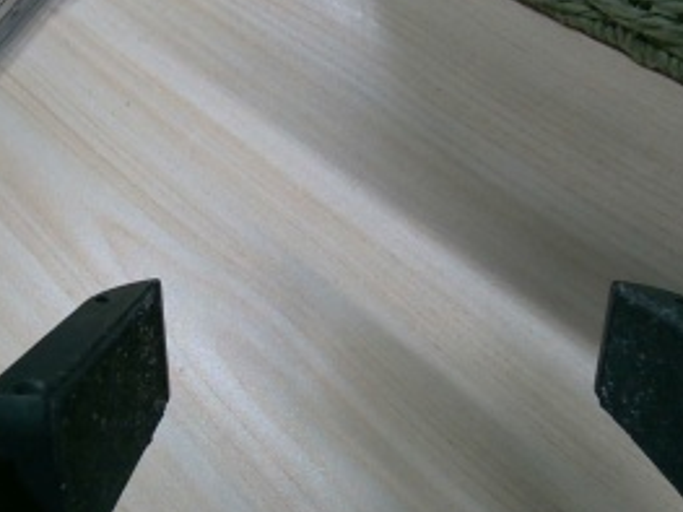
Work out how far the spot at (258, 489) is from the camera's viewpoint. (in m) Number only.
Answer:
0.133
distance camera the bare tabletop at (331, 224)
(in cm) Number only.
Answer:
14.4
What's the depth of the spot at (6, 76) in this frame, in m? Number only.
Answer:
0.184
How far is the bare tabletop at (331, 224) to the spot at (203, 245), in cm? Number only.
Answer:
3.5
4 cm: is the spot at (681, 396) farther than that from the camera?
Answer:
yes
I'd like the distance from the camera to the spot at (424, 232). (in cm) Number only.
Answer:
13.7
